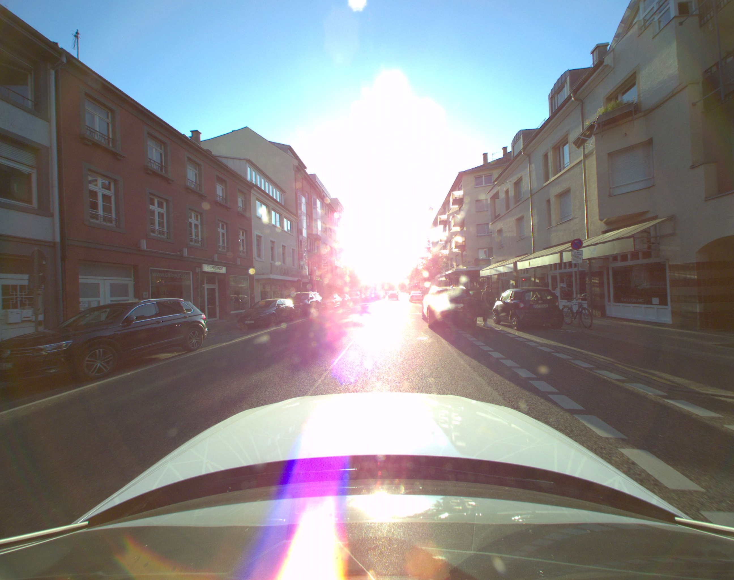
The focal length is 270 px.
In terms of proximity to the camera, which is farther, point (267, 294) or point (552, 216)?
point (267, 294)

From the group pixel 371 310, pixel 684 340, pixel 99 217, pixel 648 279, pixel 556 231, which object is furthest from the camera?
pixel 371 310

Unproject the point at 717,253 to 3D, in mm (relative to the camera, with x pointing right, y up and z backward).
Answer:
(10769, 1068, -8556)

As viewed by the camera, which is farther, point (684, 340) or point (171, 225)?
point (171, 225)

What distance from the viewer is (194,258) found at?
48.4ft

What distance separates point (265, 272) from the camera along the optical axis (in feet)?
68.9

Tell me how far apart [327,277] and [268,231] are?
1948cm

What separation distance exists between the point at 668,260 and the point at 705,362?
19.2 ft

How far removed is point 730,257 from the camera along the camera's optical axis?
335 inches

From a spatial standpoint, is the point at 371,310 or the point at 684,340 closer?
the point at 684,340

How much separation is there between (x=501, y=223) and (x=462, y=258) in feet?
49.0

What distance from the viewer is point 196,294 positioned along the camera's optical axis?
49.0ft

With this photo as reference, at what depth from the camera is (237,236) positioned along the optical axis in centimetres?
1895

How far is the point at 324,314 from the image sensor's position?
68.5 ft

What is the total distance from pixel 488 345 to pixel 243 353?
6.65m

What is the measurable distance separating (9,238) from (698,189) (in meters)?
20.1

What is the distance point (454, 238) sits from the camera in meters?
42.9

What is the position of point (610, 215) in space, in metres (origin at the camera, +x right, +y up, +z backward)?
(9.21, 2.76, -10.59)

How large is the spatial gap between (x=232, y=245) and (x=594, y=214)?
20.4 meters

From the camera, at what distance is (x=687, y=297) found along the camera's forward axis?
8.64 metres

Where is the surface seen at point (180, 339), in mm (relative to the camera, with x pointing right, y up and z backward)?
(-5539, -1455, -7955)

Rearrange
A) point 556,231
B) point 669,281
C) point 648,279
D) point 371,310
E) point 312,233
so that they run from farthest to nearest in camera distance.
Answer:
point 312,233 → point 371,310 → point 556,231 → point 648,279 → point 669,281

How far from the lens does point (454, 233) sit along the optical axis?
140ft
